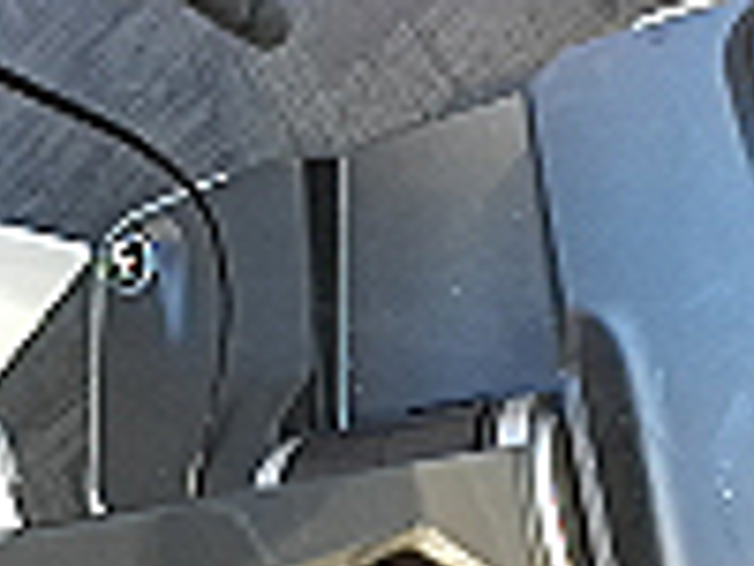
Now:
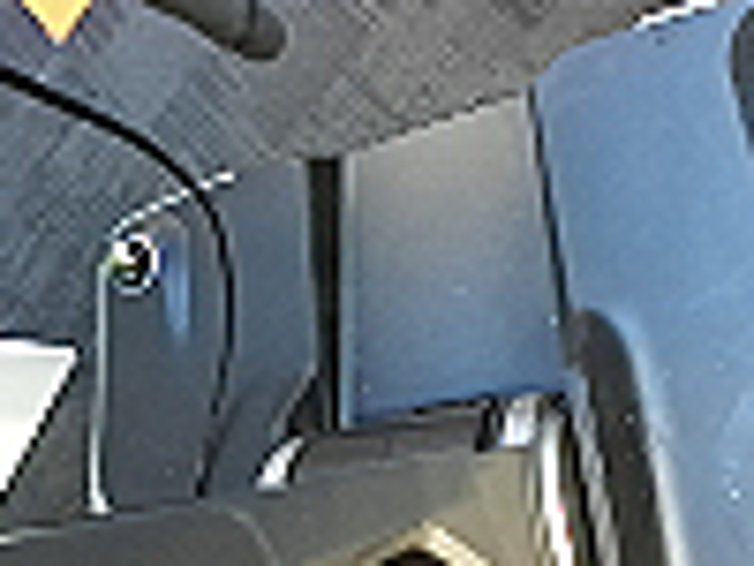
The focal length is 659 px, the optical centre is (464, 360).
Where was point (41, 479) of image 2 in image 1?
[37, 367]
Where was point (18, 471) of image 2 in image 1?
[16, 356]
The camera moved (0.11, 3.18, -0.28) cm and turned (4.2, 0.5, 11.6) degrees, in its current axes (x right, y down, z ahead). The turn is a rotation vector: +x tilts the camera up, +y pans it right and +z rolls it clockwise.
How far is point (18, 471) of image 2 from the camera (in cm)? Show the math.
Same point in image 1: (16, 356)
Lens distortion: small
Without the rotation = (16, 356) rotated by (-4.2, -0.5, -11.6) degrees = (18, 496)
Parallax in y = 496 - 471 = 25 px
Pixels from centre = 496 - 360 = 136 px
Depth = (focal length * move down - pixels from centre * move ahead) / parallax = (659 * 3.18 - 136 * (-0.28)) / 25 = (2095.62 - (-38.08)) / 25 = 2133.7 / 25 = 85.3 cm
